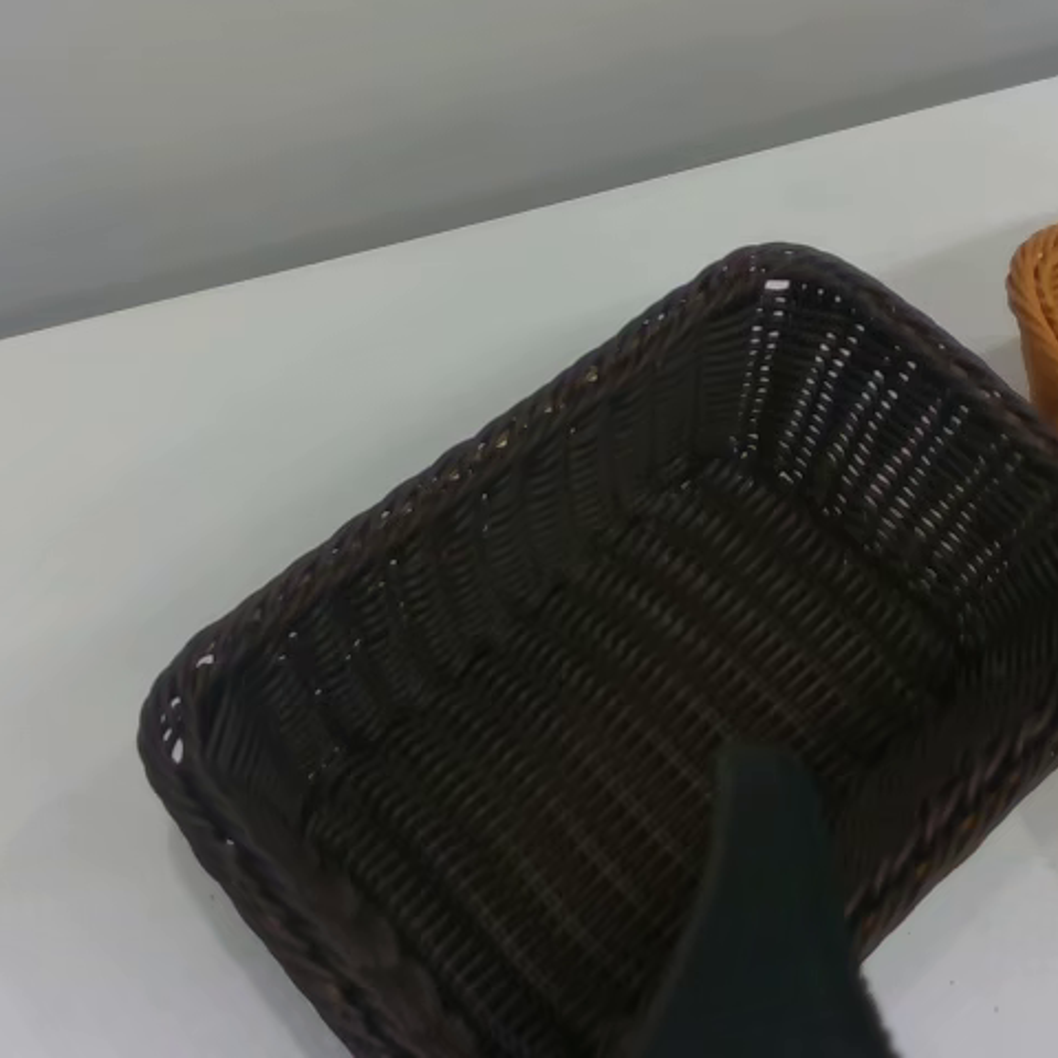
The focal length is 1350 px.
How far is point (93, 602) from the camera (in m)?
0.541
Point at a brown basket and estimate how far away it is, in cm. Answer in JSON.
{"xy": [779, 523], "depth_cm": 55.0}
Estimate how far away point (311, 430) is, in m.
0.587
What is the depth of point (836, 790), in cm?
49.0
